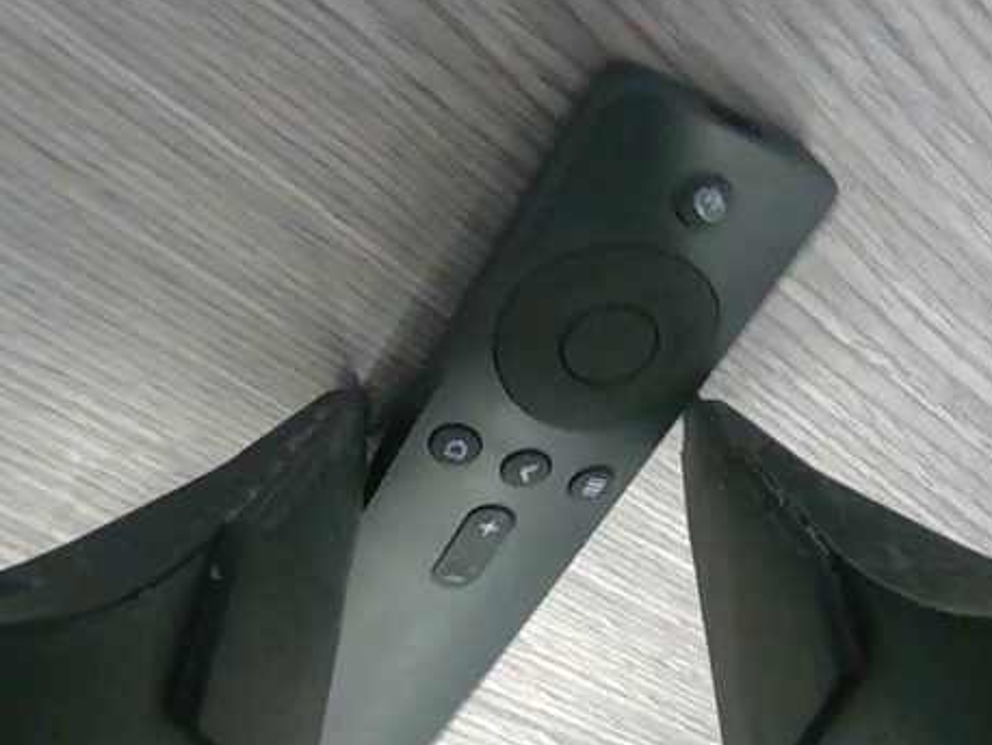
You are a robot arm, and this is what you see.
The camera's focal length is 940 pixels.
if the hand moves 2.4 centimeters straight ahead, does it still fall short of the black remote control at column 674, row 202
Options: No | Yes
No

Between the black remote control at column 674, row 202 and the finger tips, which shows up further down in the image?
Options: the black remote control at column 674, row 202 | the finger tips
the finger tips

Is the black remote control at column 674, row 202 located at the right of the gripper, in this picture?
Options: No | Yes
Yes

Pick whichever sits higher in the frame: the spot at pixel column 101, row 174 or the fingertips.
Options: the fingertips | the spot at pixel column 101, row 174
the spot at pixel column 101, row 174

